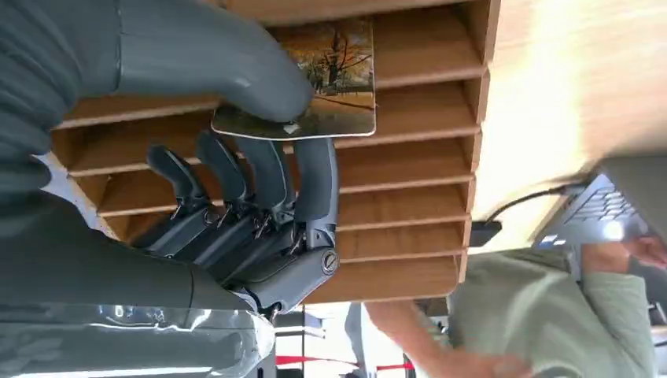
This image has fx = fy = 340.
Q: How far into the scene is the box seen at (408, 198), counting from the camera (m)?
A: 0.210 m, roughly.
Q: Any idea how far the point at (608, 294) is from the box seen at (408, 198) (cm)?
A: The distance is about 69.8 cm.
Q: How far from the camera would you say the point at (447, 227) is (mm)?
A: About 220 mm.
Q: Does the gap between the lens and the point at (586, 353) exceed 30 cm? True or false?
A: true
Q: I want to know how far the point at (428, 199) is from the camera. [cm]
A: Looks like 20.7 cm.
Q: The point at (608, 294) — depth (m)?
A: I'd estimate 0.662 m.
